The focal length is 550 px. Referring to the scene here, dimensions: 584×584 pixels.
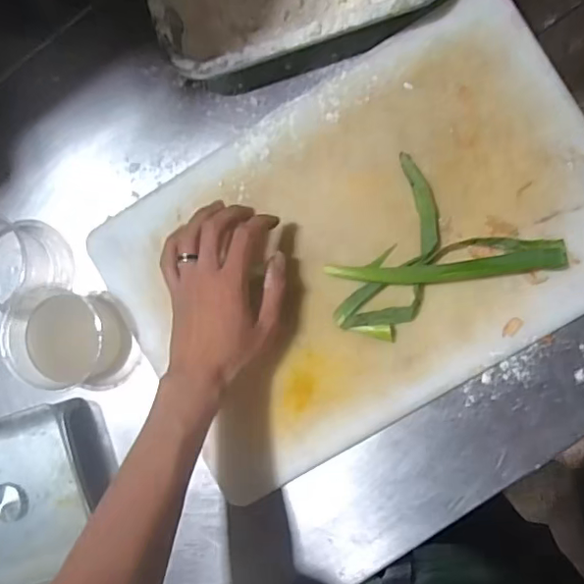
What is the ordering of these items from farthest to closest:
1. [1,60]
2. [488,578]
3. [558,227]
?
[1,60] > [558,227] > [488,578]

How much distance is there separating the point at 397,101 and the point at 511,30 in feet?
0.370

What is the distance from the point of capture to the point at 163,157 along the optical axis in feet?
1.810

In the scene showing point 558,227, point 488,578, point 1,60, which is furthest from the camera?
point 1,60

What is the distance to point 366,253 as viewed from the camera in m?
0.493

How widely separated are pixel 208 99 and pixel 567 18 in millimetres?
1136

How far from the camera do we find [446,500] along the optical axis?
0.487 metres

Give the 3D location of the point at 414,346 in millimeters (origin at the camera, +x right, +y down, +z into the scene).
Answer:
(110, 49, 485)

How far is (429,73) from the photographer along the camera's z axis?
49.9 centimetres

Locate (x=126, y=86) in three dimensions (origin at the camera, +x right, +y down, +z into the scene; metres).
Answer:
(-0.159, -0.197, 0.564)

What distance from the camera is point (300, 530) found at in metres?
0.502

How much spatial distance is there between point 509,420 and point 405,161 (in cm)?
24.9

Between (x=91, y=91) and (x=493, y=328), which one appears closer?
(x=493, y=328)

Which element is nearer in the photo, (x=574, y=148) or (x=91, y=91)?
(x=574, y=148)

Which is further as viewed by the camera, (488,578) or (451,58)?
(451,58)

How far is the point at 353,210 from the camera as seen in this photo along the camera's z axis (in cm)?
49.8

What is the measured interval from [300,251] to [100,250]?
0.192m

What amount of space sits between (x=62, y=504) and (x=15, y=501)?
0.047 m

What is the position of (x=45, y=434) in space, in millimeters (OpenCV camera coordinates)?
(-217, 126, 494)

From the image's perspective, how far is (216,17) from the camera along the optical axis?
0.528 meters

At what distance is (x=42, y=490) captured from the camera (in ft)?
1.634

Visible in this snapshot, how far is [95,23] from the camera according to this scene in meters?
0.561

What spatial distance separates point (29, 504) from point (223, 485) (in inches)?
6.82
